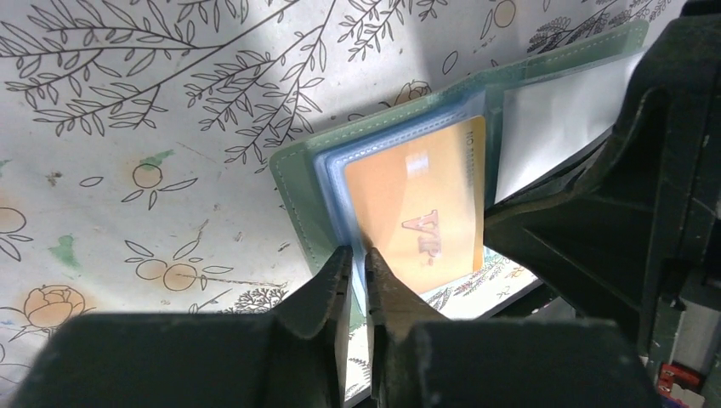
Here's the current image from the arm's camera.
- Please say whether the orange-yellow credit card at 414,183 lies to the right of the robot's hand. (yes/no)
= Yes
